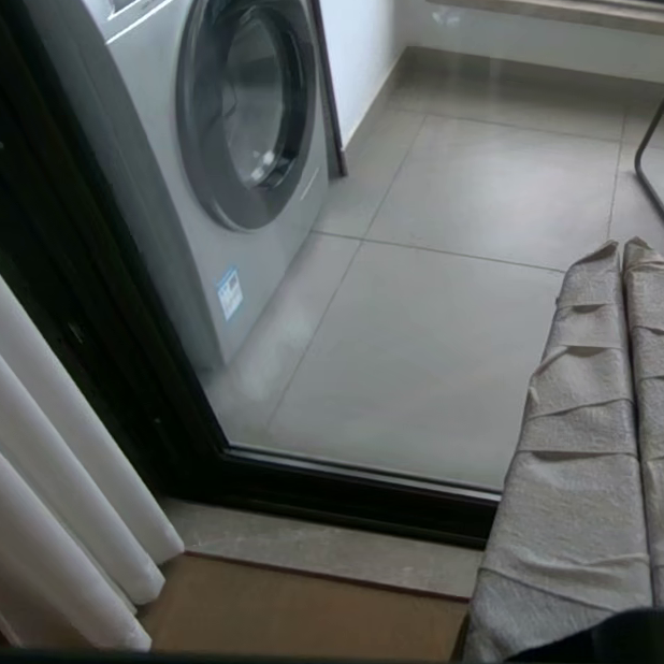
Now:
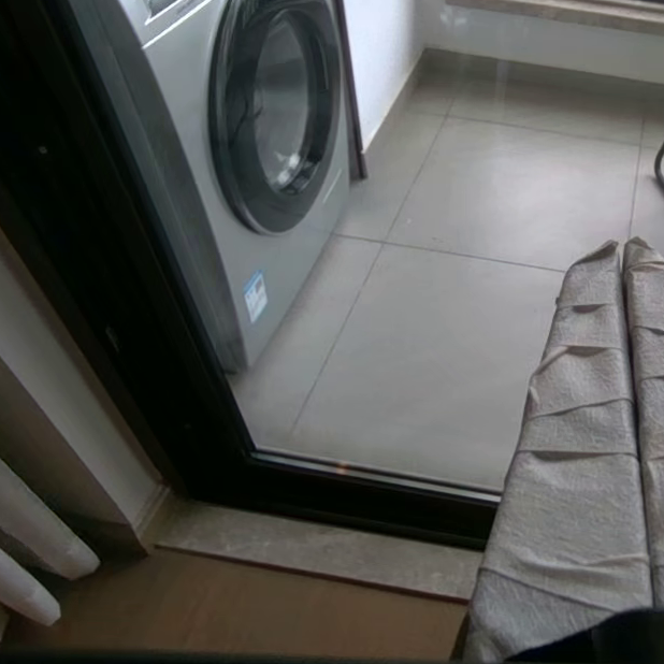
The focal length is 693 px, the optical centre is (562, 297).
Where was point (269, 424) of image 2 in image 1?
[243, 421]
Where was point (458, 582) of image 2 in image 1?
[429, 576]
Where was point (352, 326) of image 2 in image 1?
[330, 322]
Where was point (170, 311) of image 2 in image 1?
[136, 306]
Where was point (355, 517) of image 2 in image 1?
[329, 512]
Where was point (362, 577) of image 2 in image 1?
[335, 572]
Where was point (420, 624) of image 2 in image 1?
[392, 618]
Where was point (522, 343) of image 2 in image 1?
[499, 339]
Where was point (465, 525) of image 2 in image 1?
[439, 520]
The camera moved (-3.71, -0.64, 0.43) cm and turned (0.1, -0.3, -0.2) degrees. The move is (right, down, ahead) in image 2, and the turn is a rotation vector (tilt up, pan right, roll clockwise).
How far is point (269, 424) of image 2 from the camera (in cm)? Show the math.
In image 1: (243, 421)
Lens distortion: small
Corrected for the turn = (243, 421) rotated by (-0.1, 0.3, 0.2) degrees = (247, 421)
Disparity in x = 247 - 269 = -22 px
Pixels from centre = 247 - 562 = -315 px
Depth = (focal length · move right - pixels from centre · move ahead) / disparity = (693 · (-3.71) - (-315) · 0.43) / (-22) = (-2571.03 - (-135.45)) / (-22) = -2435.58 / (-22) = 110.7 cm
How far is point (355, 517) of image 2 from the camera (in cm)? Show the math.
In image 1: (329, 512)
Lens distortion: small
Corrected for the turn = (329, 512) rotated by (-0.1, 0.3, 0.2) degrees = (332, 512)
Disparity in x = 332 - 355 = -23 px
Pixels from centre = 332 - 562 = -230 px
Depth = (focal length · move right - pixels from centre · move ahead) / disparity = (693 · (-3.71) - (-230) · 0.43) / (-23) = (-2571.03 - (-98.9)) / (-23) = -2472.13 / (-23) = 107.5 cm
